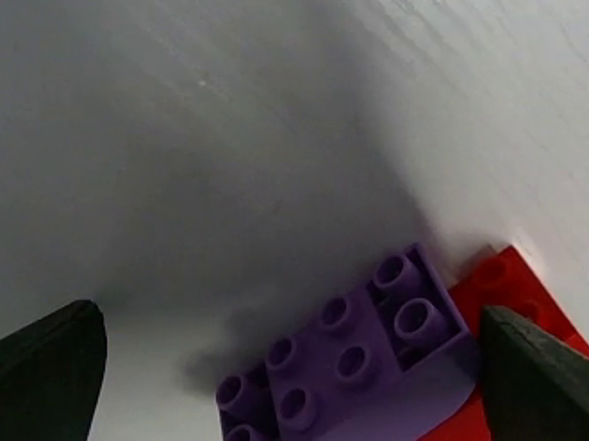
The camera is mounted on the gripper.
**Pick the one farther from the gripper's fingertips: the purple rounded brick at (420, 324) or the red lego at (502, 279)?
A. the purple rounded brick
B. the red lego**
B

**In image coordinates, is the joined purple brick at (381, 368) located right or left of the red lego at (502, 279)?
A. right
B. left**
B

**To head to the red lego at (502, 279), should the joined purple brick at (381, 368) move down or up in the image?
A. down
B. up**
B

